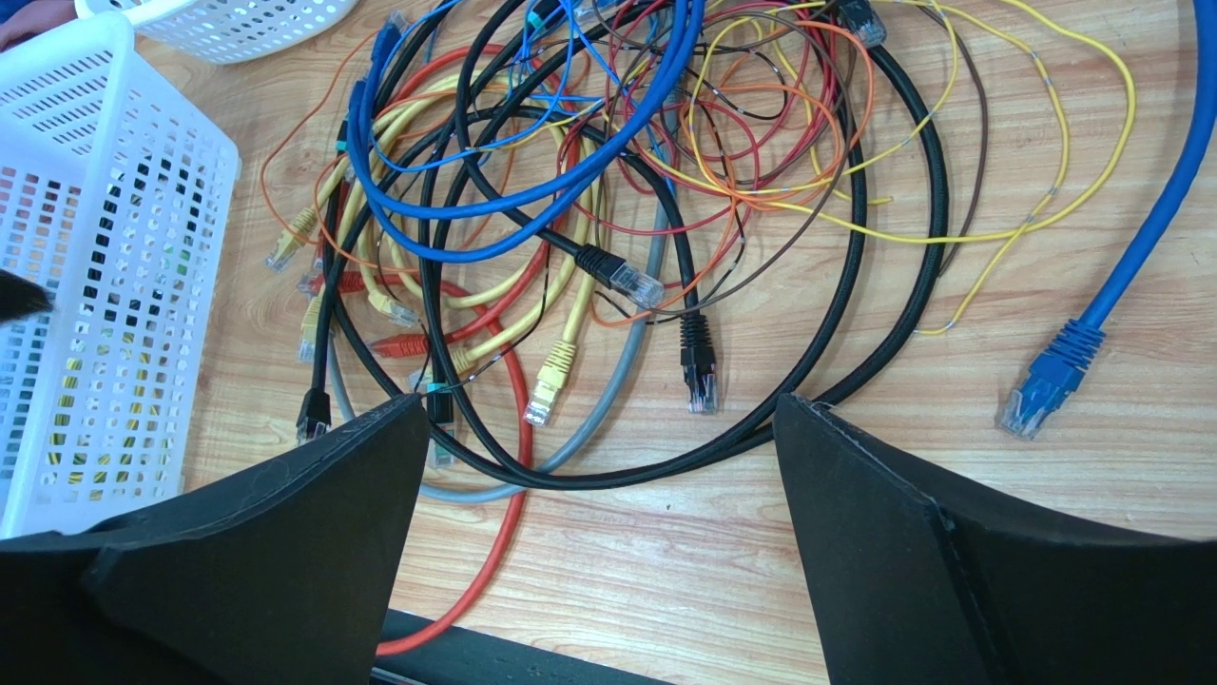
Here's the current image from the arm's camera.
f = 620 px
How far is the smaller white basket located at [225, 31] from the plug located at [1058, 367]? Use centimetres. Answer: About 52.2 centimetres.
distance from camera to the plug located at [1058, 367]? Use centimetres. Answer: About 20.6 centimetres.
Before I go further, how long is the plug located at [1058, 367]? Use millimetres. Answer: About 44 millimetres.
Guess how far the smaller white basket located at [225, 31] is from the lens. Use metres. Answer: About 0.424 metres.
